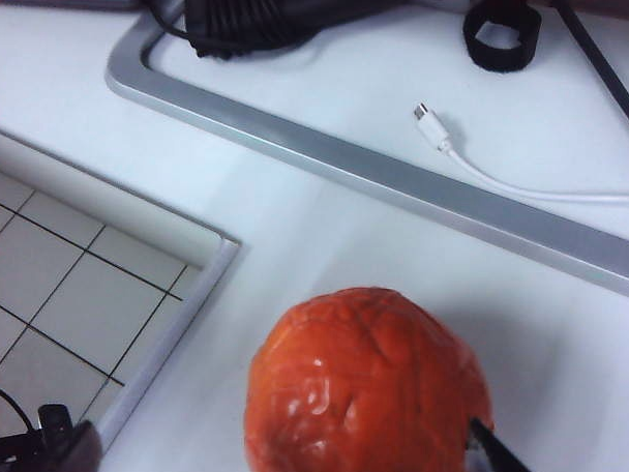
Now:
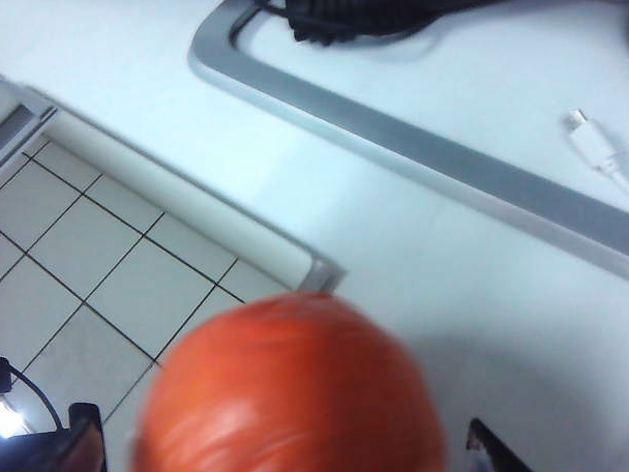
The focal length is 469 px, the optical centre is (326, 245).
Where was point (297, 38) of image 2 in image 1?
[199, 55]
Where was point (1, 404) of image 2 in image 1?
out of view
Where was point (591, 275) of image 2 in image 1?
[434, 230]
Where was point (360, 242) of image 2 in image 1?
[262, 223]
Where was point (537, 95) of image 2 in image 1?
[396, 94]
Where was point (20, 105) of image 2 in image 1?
out of view
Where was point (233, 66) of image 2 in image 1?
[146, 82]
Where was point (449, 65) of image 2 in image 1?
[328, 72]
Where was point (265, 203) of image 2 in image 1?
[182, 198]
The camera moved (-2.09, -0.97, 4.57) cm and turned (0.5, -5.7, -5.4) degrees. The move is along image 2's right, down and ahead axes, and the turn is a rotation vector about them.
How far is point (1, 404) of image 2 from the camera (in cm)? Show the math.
Same point in image 1: out of view, so can't triangulate
Estimated depth: about 18.3 cm
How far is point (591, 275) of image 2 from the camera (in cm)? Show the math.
Same point in image 1: (434, 230)
Lens distortion: small
Without the rotation = (434, 230) rotated by (-0.5, 5.7, 5.4) degrees = (485, 246)
Disparity in x = 485 - 591 = -106 px
Pixels from centre = 485 - 326 = 159 px
Depth = (focal length * move right - pixels from centre * move ahead) / disparity = (469 * (-2.09) - 159 * 4.57) / (-106) = (-980.21 - 726.63) / (-106) = -1706.84 / (-106) = 16.1 cm
